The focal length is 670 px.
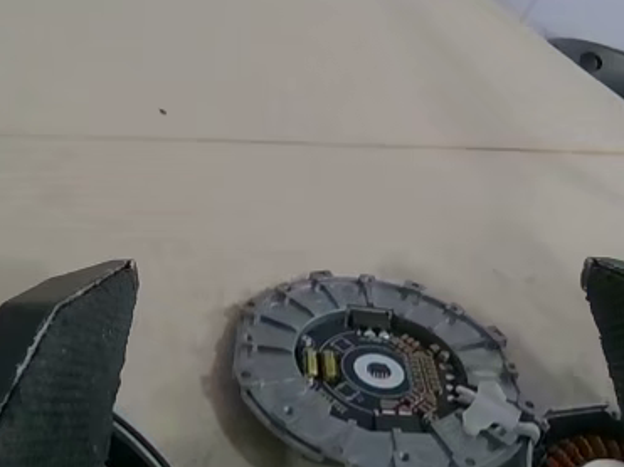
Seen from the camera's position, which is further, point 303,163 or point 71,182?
point 303,163

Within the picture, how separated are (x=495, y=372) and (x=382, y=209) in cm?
11.1

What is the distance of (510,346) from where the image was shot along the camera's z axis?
257 millimetres

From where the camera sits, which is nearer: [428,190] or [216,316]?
[216,316]

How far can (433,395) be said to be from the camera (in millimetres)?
197

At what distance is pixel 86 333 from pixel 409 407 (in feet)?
0.42

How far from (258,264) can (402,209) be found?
9.6 centimetres

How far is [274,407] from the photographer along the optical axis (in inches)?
6.94

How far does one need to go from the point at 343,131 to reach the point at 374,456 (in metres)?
0.21

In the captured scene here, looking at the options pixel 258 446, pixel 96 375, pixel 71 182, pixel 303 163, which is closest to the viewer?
pixel 96 375

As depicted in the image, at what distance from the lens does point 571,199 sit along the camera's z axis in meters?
0.40

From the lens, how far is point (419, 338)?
22.5cm

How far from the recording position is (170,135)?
0.922 ft

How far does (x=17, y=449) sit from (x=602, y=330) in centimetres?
8.1

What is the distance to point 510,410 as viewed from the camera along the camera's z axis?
0.19m

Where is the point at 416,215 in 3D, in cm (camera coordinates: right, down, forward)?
(4.8, -0.8, 30.8)

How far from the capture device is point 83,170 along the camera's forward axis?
9.52 inches

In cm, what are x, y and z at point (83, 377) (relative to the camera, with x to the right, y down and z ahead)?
(-2.8, 1.8, 8.1)

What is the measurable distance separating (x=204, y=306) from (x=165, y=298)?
12 mm

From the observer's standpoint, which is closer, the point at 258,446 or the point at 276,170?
the point at 258,446

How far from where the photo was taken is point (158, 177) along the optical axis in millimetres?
255

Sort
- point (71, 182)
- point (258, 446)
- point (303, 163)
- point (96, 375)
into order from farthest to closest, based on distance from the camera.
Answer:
1. point (303, 163)
2. point (71, 182)
3. point (258, 446)
4. point (96, 375)

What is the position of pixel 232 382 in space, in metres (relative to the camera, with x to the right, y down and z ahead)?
(-0.023, 0.043, 0.195)
